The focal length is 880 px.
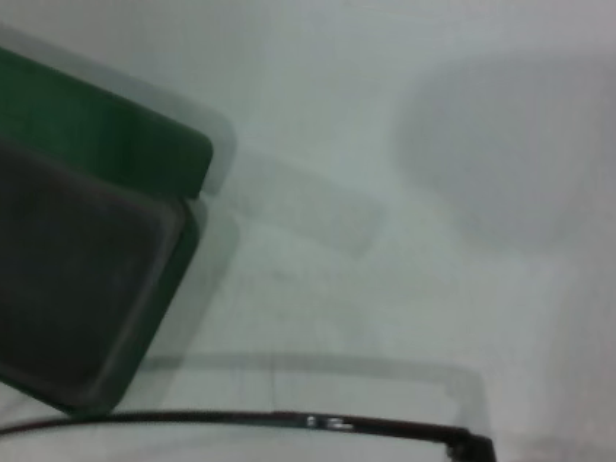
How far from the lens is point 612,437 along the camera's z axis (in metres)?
0.243

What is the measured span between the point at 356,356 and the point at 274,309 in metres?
0.027

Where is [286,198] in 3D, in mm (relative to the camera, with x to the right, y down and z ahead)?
(-7, -10, 266)

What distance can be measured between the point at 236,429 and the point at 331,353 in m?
0.035

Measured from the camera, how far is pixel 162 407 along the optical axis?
0.252m

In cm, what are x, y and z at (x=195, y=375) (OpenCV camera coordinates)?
(-3.3, 4.2, 25.4)

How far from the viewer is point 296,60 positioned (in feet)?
0.908

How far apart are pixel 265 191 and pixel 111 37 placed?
2.87 inches

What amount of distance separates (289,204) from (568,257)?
8.1 centimetres

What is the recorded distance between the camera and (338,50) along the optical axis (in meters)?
0.277

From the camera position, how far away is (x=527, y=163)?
0.866 feet

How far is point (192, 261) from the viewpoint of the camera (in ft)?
0.862

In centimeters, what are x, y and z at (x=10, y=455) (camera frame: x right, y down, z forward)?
(-8.7, 6.6, 25.3)

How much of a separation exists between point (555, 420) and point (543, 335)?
0.076 ft

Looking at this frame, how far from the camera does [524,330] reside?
0.252 metres

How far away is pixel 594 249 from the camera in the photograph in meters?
0.256

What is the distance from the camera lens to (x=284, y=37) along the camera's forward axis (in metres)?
0.279

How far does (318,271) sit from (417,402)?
0.047 metres
